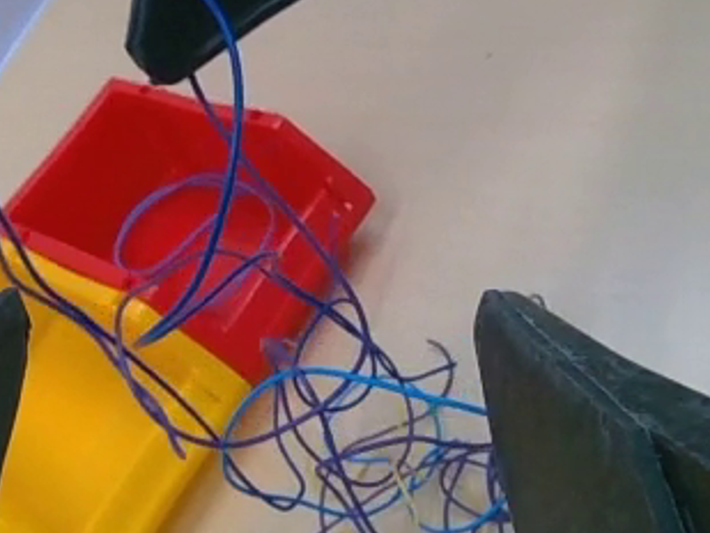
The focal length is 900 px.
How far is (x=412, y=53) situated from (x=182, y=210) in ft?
0.582

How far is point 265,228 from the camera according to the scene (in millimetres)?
530

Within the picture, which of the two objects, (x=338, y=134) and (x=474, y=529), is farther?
(x=338, y=134)

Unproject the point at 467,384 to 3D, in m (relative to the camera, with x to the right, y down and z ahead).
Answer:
(0.052, 0.055, 0.436)

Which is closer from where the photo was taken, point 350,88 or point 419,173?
point 419,173

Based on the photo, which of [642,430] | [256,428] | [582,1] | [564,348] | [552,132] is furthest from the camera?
[582,1]

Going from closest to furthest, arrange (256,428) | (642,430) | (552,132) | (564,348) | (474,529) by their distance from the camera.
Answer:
(642,430)
(564,348)
(474,529)
(256,428)
(552,132)

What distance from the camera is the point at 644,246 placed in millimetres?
445

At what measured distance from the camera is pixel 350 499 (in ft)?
1.390

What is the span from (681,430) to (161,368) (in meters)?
0.384

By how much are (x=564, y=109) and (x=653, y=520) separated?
0.450m

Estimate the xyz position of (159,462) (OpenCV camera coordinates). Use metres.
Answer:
(-0.092, 0.092, 0.422)

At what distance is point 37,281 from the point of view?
0.470m

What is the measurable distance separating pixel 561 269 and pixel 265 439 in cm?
16.9

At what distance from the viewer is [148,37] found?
0.671 ft

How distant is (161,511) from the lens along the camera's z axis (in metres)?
0.421

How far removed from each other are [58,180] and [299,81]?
17.5 centimetres

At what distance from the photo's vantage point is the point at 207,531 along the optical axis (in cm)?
43.8

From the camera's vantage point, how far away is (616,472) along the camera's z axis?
3.53 inches

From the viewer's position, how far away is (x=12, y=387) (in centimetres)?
13.9

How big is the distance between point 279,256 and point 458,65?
0.603 ft

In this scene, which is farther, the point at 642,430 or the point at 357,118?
the point at 357,118

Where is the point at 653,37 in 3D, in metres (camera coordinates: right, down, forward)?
(0.168, -0.130, 0.513)
